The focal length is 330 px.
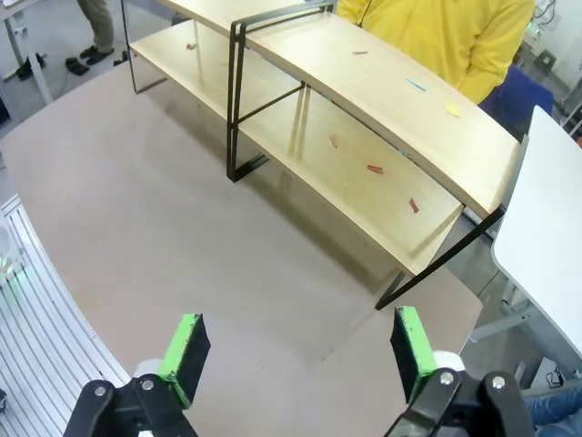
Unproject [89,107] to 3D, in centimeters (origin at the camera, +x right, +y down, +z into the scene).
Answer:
(-55.3, -32.2, 74.3)

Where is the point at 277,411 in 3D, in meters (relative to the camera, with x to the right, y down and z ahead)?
(-0.022, 0.309, 0.485)

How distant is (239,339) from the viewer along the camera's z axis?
537mm

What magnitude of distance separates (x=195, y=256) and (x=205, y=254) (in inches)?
0.83

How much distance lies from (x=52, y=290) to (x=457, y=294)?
0.932 meters

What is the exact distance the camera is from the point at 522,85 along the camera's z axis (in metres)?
1.356

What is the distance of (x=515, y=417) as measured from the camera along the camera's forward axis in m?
0.062

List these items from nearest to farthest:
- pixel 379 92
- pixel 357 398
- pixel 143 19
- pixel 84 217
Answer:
pixel 379 92 → pixel 357 398 → pixel 84 217 → pixel 143 19

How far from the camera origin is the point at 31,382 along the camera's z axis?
0.511 meters

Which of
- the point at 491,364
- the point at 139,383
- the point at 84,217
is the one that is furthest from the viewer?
the point at 491,364

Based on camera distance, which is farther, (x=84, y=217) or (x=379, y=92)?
(x=84, y=217)

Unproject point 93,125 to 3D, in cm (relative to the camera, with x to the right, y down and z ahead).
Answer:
(-51.1, -25.9, 71.5)

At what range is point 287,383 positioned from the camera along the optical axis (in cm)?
51.1

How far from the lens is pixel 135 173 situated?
66.5 centimetres

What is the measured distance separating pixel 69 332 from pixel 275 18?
743mm

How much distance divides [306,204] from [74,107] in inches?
27.52

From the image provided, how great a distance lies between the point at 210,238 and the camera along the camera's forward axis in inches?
24.44

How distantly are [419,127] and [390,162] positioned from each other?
211 mm

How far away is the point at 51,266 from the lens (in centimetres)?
65.8

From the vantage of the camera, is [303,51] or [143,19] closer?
[303,51]

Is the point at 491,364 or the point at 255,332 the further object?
the point at 491,364

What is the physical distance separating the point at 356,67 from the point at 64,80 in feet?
8.621

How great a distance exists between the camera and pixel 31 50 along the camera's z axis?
135.6 centimetres
